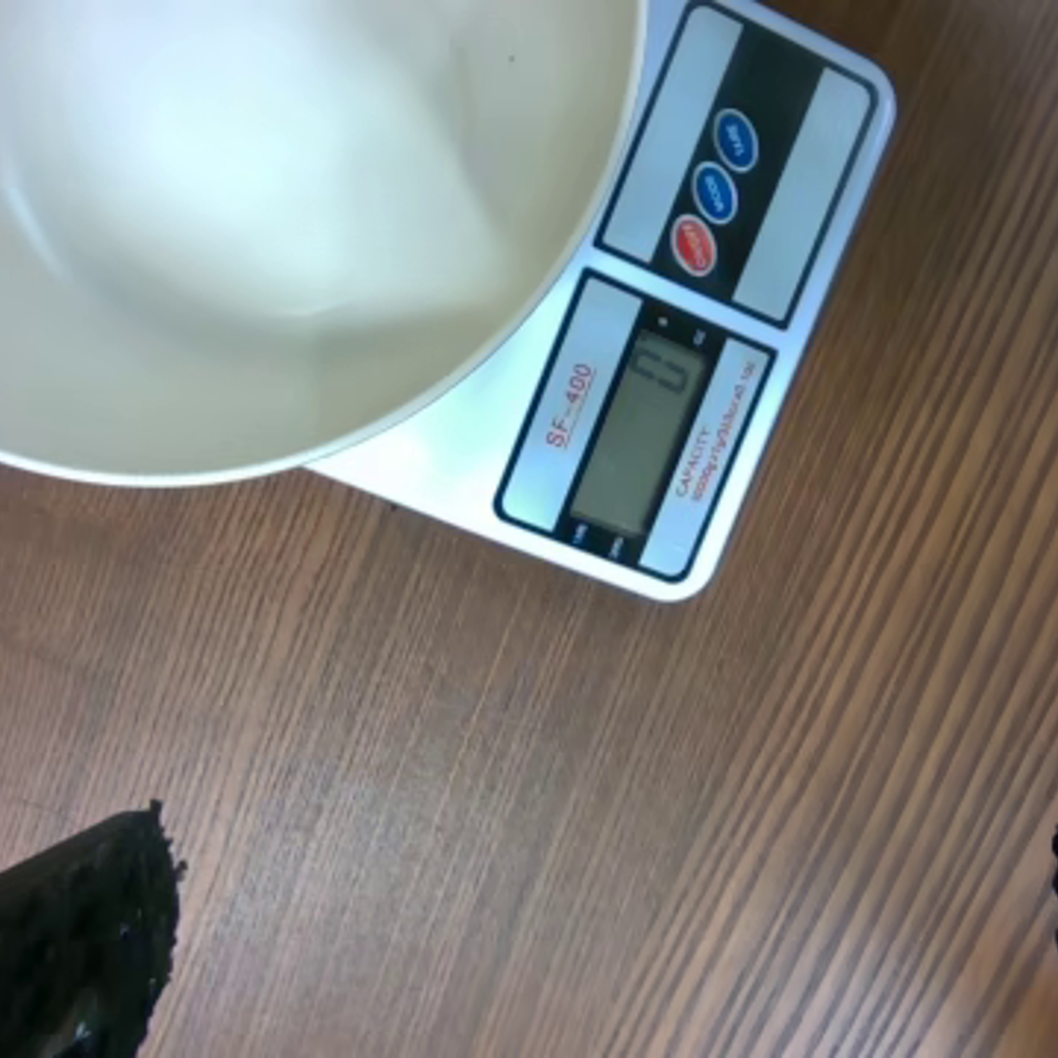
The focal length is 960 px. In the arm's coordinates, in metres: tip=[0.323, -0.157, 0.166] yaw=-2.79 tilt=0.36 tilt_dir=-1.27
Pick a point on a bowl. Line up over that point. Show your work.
Bowl: at (139, 204)
Where the gripper would land: (626, 592)
Offset right in the image ≈ -0.119 m
Offset up in the image ≈ 0.099 m
Image right, in the arm's axes = (cos(yaw), sin(yaw)) = (cos(-2.79), sin(-2.79)) = (-0.939, -0.344)
Image up, in the arm's axes = (-sin(yaw), cos(yaw)) = (0.344, -0.939)
Move = offset right × image right + offset up × image up = -0.119 × (-0.939, -0.344) + 0.099 × (0.344, -0.939) = (0.146, -0.052) m
New position = tip + move = (0.323, -0.157) + (0.146, -0.052) = (0.469, -0.209) m
Distance to move = √(0.146² + (-0.052)²) = 0.155 m
Lined up before the move (within 0.02 m)? 0.155 ≥ 0.02, so no
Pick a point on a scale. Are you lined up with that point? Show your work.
Scale: at (683, 383)
Where the gripper would land: (626, 592)
Offset right in the image ≈ 0.014 m
Offset up in the image ≈ 0.059 m
Image right, in the arm's axes = (cos(yaw), sin(yaw)) = (cos(-2.79), sin(-2.79)) = (-0.939, -0.344)
Image up, in the arm's axes = (-sin(yaw), cos(yaw)) = (0.344, -0.939)
Move = offset right × image right + offset up × image up = 0.014 × (-0.939, -0.344) + 0.059 × (0.344, -0.939) = (0.007, -0.060) m
New position = tip + move = (0.323, -0.157) + (0.007, -0.060) = (0.330, -0.217) m
Distance to move = √(0.007² + (-0.060)²) = 0.060 m
Lined up (within 0.02 m)? 0.060 ≥ 0.02, so no
